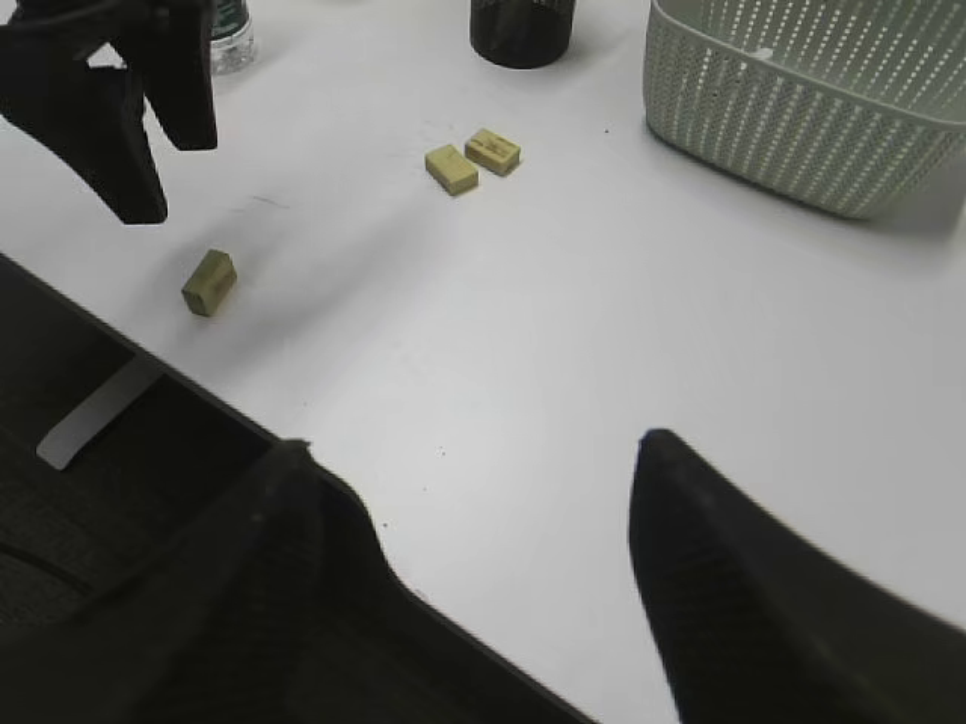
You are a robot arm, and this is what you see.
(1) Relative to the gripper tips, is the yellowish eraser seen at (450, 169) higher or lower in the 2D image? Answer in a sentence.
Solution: In the 2D image, the yellowish eraser seen at (450, 169) appears higher than the gripper tips.
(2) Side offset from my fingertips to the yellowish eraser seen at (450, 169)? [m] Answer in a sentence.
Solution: The left-right offset of the yellowish eraser seen at (450, 169) with respect to the end effector is 0.011m left.
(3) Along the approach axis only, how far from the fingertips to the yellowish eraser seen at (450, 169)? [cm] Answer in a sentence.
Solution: Moving straight along its axis, the tool tip reaches the level of the yellowish eraser seen at (450, 169) after 37.5cm.
